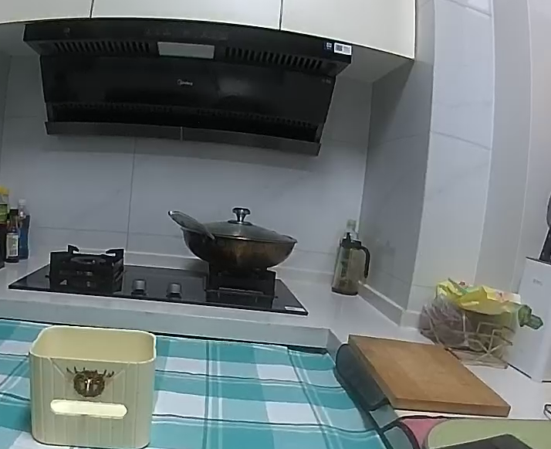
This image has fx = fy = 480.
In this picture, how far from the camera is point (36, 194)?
4.9 ft
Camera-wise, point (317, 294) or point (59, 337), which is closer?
point (59, 337)
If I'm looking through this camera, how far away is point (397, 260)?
4.2 ft
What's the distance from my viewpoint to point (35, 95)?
4.8 ft
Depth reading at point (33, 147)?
4.8 ft
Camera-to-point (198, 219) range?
5.2 ft
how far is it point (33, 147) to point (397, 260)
4.0 ft
